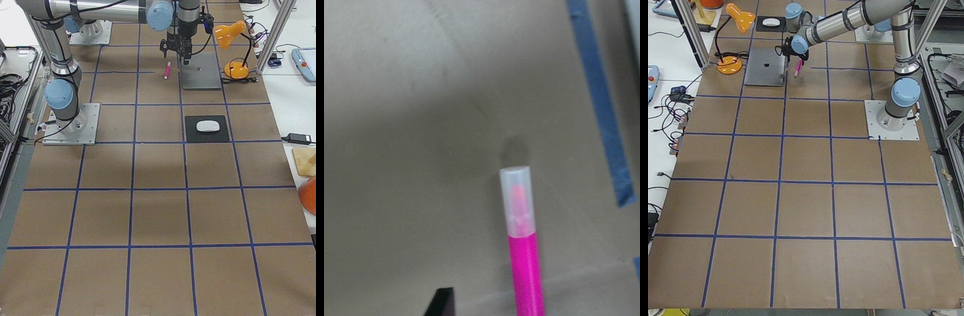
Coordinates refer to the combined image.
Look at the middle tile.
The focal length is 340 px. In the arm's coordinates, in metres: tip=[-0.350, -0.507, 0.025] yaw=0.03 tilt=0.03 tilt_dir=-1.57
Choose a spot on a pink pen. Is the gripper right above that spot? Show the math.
Pink pen: pixel (526, 275)
Spot straight below the gripper: (543, 270)
Gap right in the picture ~ -0.010 m
Gap up in the picture ~ 0.000 m
Picture right, in the arm's axes = (cos(yaw), sin(yaw)) = (cos(0.03), sin(0.03)) = (1.000, 0.030)
Picture up, in the arm's axes = (-sin(yaw), cos(yaw)) = (-0.030, 1.000)
Move = gap right * picture right + gap up * picture up = -0.010 * (1.000, 0.030) + 0.000 * (-0.030, 1.000) = (-0.010, 0.000) m
Goal = tip + move = (-0.350, -0.507) + (-0.010, 0.000) = (-0.360, -0.507) m
Length of the move = sqrt((-0.010)**2 + 0.000**2) = 0.010 m
Lined up (within 0.02 m)? 0.010 < 0.02, so yes
